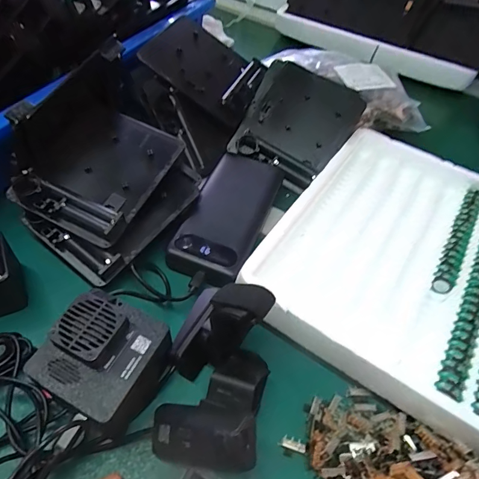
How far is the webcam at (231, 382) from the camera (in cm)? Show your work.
Edges: (229, 283), (202, 468)
Physical size ≈ 12.7 cm
Size in the image = √((229 − 202)² + (468 − 283)²) = 187 px
Focal length ≈ 380 px
Distance = focal length × physical size / size in the image = 380 × 12.7 / 187 = 25.8 cm
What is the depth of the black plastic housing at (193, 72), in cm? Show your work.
Edges: (148, 40), (249, 104)
Physical size ≈ 13.9 cm
Size in the image = √((249 − 148)² + (104 − 40)²) = 120 px
Distance = focal length × physical size / size in the image = 380 × 13.9 / 120 = 44.0 cm
